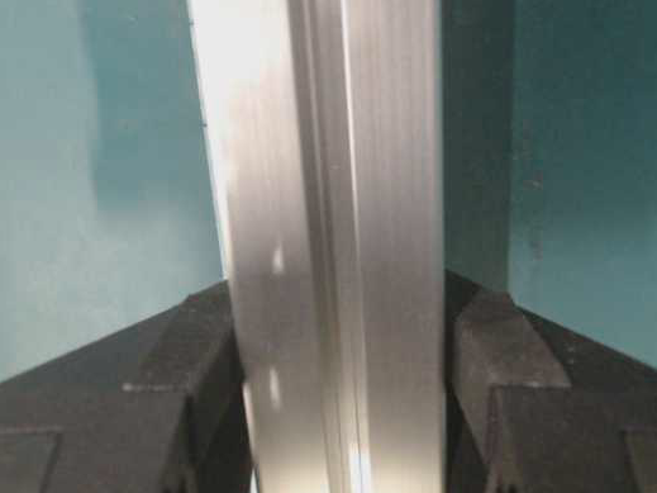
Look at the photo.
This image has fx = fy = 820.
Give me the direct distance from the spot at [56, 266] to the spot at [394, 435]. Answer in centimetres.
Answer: The distance is about 9.0 cm.
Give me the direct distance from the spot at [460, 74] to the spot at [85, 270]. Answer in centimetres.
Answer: The distance is about 8.8 cm.
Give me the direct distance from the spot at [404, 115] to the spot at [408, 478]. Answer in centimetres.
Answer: The distance is about 5.4 cm.
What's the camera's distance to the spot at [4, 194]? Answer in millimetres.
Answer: I'd say 168 mm.
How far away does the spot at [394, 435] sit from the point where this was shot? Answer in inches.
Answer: The camera is 4.7 in from the spot at [394, 435].
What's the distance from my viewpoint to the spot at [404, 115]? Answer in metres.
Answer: About 0.106 m.
